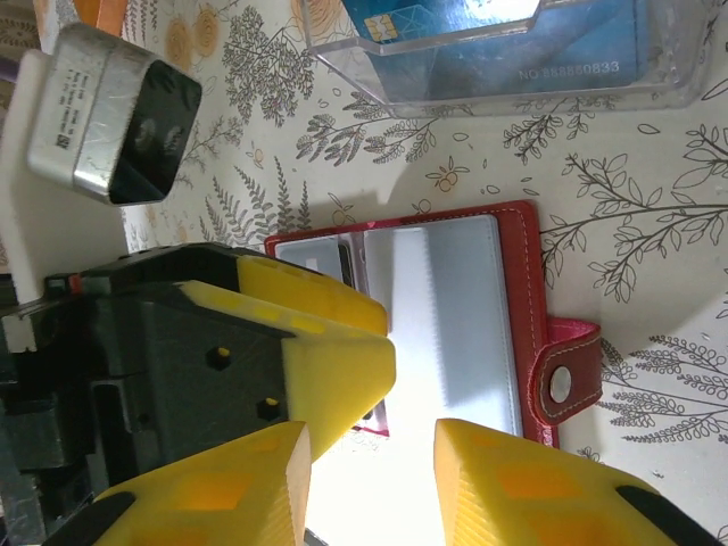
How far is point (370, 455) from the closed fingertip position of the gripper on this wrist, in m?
0.152

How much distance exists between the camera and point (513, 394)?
15.7 centimetres

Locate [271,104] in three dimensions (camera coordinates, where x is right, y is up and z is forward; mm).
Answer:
(-52, 91, 239)

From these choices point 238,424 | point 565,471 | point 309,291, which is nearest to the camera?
point 565,471

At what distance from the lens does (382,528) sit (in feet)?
0.776

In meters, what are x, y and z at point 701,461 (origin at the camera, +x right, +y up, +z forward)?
(0.098, -0.055, 0.129)

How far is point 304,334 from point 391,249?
0.080m

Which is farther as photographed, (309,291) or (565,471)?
(309,291)

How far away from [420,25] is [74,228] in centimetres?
12.3

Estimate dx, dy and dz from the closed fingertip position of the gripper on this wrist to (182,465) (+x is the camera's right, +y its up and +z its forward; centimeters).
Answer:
(-3.1, 0.4, -2.2)

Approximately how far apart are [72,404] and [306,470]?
0.206 feet

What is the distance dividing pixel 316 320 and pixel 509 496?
7.8 centimetres

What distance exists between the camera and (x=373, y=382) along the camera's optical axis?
0.415 ft

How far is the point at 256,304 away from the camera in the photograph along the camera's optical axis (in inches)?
4.93

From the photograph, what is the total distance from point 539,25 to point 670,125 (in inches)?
1.77

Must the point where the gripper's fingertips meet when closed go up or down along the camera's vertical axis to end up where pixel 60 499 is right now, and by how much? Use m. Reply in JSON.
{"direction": "down", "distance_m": 0.022}

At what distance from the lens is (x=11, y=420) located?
10.2 cm

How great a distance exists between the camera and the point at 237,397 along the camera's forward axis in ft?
0.356

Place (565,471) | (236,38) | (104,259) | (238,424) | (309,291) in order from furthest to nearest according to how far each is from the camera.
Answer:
(236,38)
(309,291)
(104,259)
(238,424)
(565,471)

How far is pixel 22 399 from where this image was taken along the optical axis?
0.103m

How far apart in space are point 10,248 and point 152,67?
2.40 inches

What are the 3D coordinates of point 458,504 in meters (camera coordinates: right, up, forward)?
(0.015, -0.038, 0.073)

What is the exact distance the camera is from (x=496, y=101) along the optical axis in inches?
5.99

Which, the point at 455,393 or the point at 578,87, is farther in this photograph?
the point at 455,393

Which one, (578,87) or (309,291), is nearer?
(578,87)

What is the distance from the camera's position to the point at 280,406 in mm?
108

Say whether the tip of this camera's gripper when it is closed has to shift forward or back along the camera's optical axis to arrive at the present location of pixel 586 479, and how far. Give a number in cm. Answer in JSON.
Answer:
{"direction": "back", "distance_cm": 2.9}
